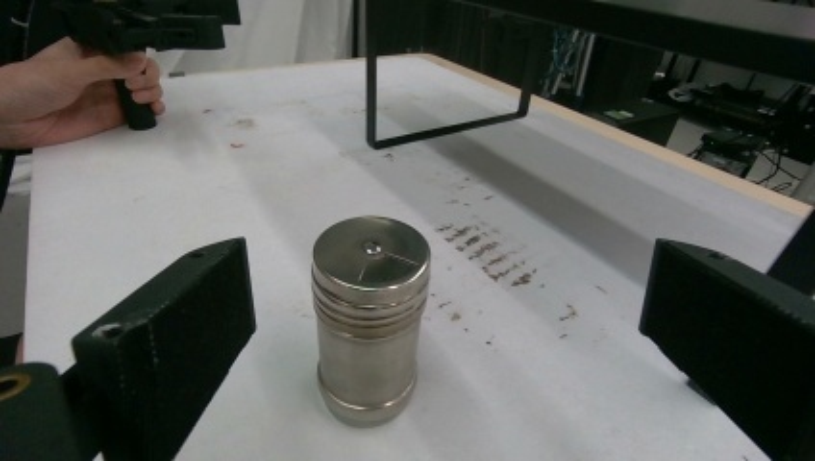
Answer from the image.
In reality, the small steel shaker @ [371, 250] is 3.5 centimetres wide.
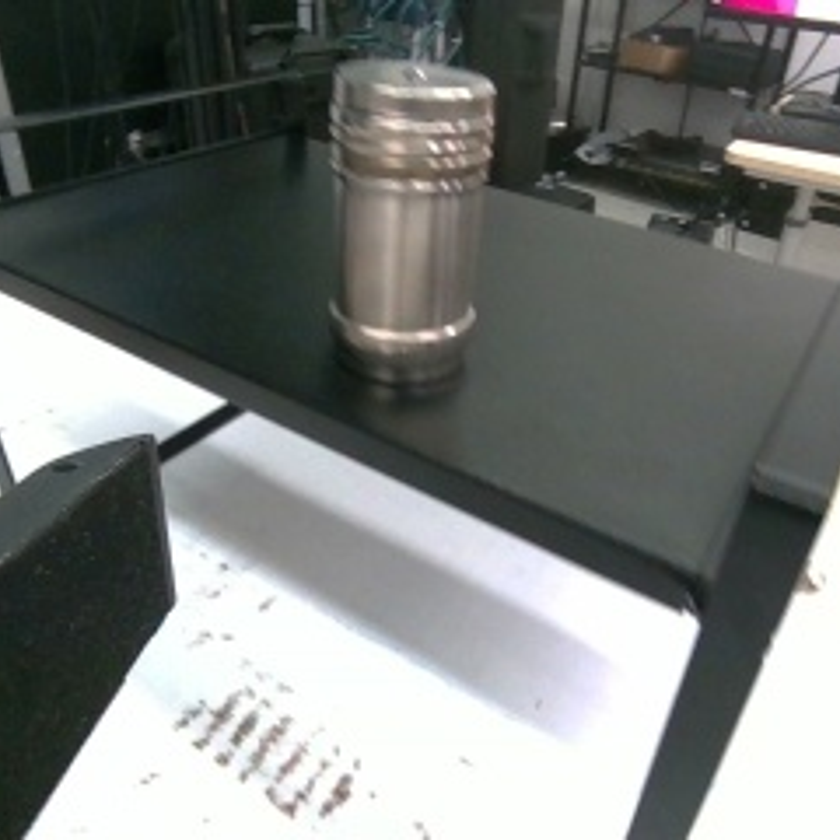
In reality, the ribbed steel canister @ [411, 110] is 3.7 centimetres wide.
